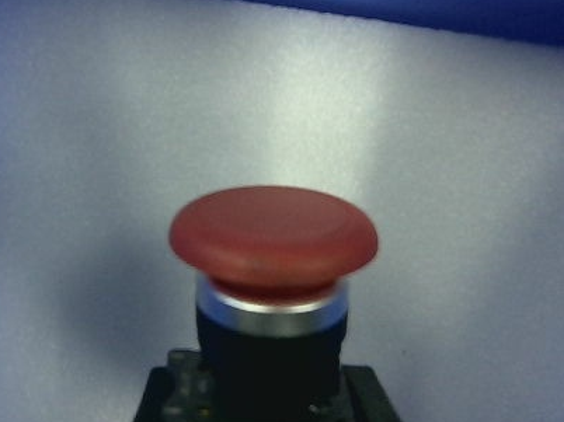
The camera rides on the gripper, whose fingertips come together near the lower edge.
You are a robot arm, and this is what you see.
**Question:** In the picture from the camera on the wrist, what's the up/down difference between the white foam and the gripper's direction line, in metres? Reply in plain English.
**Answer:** A correction of 0.060 meters up.

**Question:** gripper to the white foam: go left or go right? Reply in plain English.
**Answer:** Easy: right.

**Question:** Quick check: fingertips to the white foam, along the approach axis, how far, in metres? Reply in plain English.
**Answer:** 0.009 meters ahead.

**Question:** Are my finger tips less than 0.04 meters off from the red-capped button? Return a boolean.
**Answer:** false

